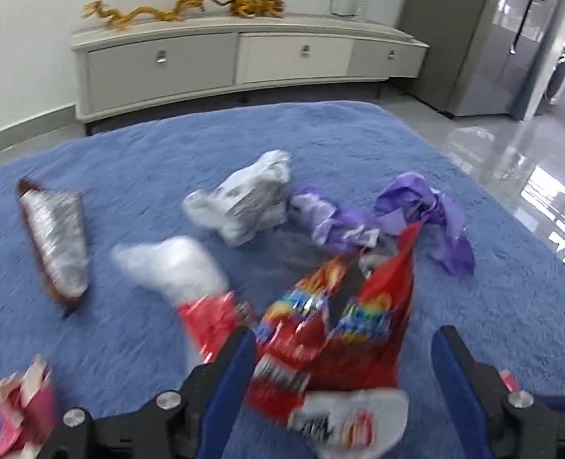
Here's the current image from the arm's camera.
Q: Find the white TV cabinet. Give the pixel, then the depth in inches.
A: (249, 58), 49.3in
Q: Quick one: depth of the white bag at (242, 198) in inches?
A: About 7.7in from the camera.
Q: quick check: the blue rug at (490, 277) or point (89, 49) closer to cam?
A: The closer one is the blue rug at (490, 277).
Q: Estimate depth: point (353, 11). Give it in inches.
A: It's about 63.7in away.
Q: Looking at this photo, what's the depth of the silver wrapper at (53, 244) in inches?
A: Roughly 7.0in from the viewpoint.
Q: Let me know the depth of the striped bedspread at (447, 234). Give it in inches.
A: I can't spot any striped bedspread.
Q: Guess how far point (294, 10) is from the lens. Give it in inches.
A: Estimated at 57.6in.
